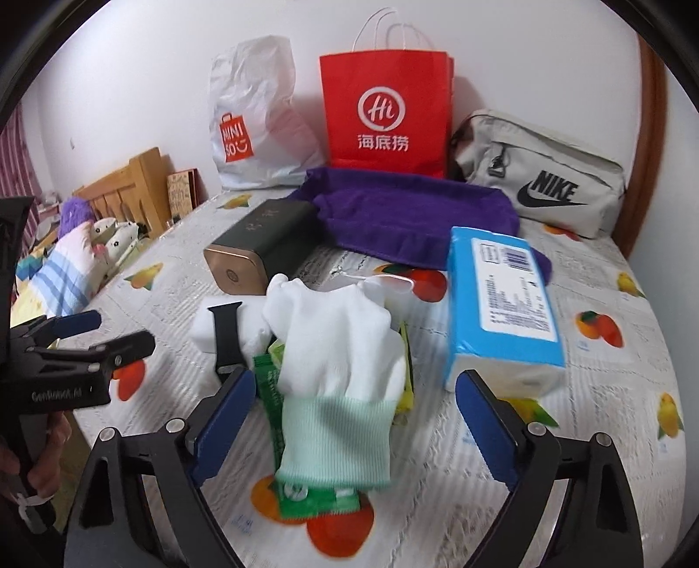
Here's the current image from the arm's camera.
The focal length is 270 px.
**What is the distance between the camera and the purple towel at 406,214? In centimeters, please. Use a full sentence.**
The depth of the purple towel at 406,214 is 39.4 cm.

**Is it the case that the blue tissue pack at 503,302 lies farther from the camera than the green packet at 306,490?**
yes

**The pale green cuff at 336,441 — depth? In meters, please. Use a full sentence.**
In this image, the depth of the pale green cuff at 336,441 is roughly 0.140 m.

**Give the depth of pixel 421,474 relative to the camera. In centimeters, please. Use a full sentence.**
Pixel 421,474 appears at a camera distance of 14.9 cm.

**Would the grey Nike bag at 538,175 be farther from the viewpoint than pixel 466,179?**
no

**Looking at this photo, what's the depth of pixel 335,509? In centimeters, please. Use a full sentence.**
In camera coordinates, pixel 335,509 has a depth of 13.2 cm.

